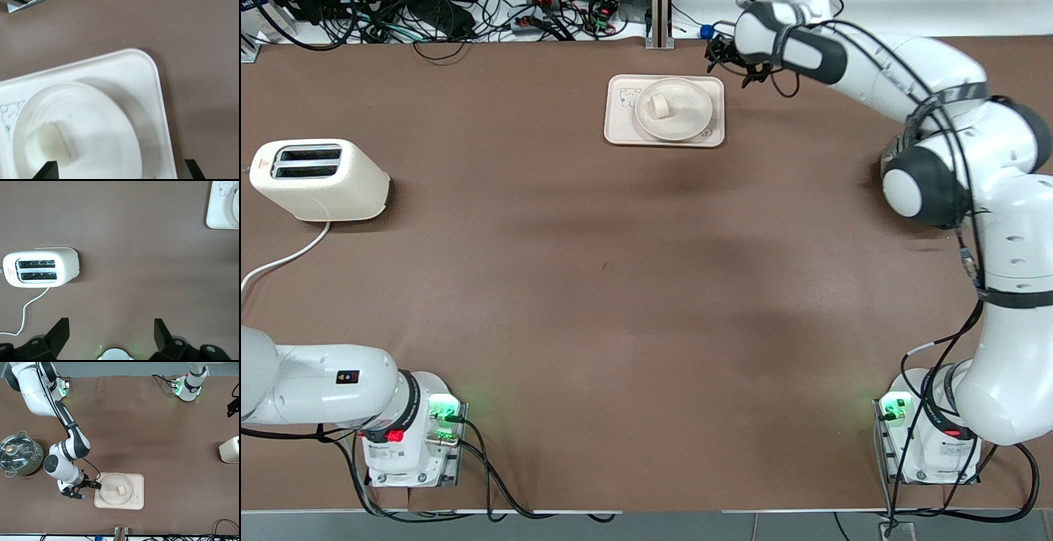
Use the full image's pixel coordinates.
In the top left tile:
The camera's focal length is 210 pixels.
With respect to the fingers, the plate at (101, 134) is located on the left.
Measured along the approach axis, the fingertips are short of the plate at (101, 134) by 0.120m.
The lateral shift required before the jaws line up with the bun at (49, 143) is 0.114m to the left.
The depth of the bun at (49, 143) is 0.309m.
